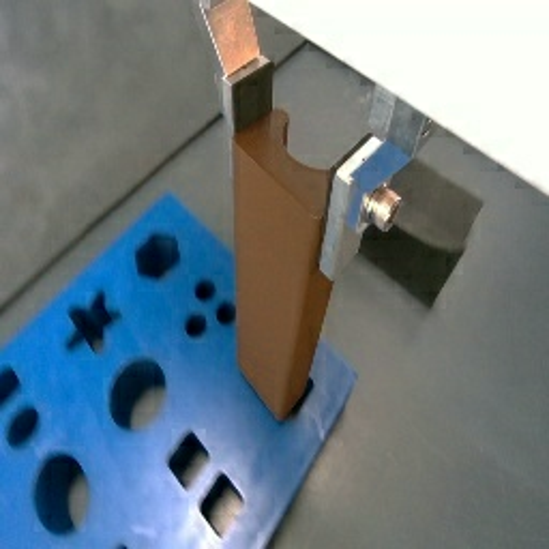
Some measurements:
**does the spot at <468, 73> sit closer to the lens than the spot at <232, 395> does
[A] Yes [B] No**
A

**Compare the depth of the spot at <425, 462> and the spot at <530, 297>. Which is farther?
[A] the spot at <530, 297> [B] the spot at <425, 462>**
A

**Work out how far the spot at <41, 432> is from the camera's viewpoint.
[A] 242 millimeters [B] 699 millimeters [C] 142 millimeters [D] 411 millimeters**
A

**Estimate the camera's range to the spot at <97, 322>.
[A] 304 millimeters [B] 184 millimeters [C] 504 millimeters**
A

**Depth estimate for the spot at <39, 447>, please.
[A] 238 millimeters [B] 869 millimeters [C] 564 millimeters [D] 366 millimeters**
A

